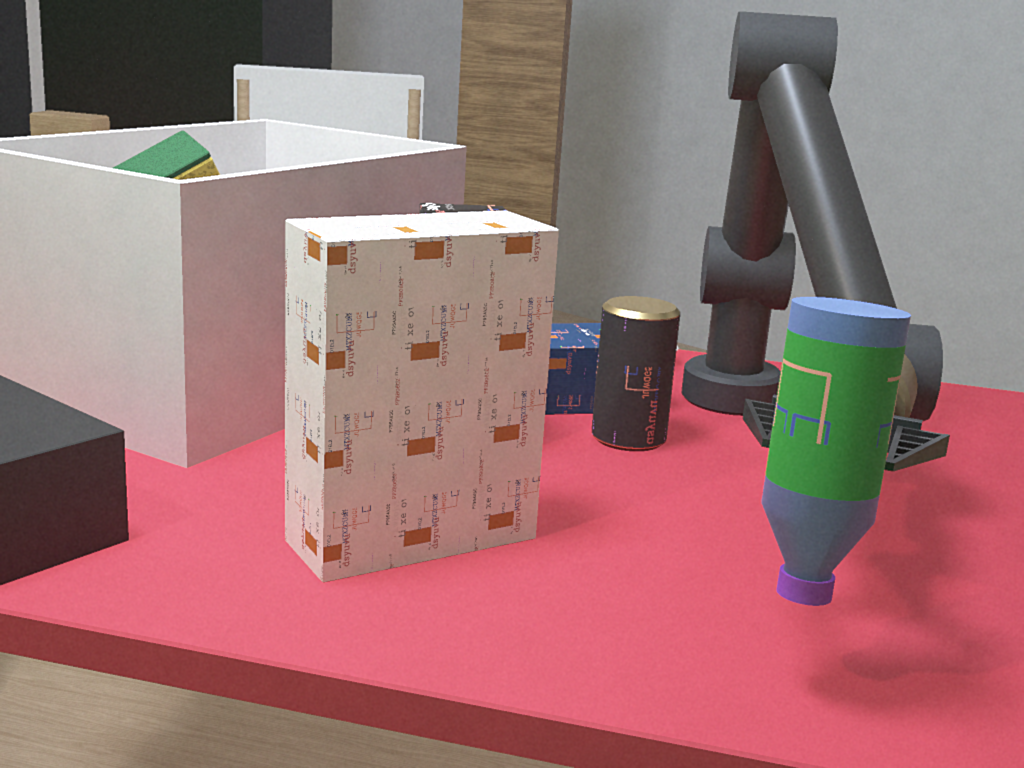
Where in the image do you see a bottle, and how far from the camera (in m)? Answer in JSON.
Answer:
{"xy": [830, 436], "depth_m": 0.597}

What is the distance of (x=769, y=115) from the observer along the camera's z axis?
0.963 metres

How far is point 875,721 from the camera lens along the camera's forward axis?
2.087 feet

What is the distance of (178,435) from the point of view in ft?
2.965

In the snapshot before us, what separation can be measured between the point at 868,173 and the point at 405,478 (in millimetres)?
2838

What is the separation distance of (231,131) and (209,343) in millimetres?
403

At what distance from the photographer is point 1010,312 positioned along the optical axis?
10.248 ft

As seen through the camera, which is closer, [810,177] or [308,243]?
[308,243]

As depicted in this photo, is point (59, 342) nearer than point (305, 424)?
No

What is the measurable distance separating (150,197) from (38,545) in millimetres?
271

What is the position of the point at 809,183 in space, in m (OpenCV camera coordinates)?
(0.235, -0.158, 0.926)

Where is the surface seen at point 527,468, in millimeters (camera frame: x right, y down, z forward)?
(11, 58, 803)

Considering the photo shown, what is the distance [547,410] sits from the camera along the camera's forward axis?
42.33 inches

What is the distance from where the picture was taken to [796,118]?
943mm

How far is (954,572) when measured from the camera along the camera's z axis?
81.7cm

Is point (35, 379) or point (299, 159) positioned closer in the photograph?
point (35, 379)

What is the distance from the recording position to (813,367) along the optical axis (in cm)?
59.7

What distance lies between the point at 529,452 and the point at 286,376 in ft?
0.560
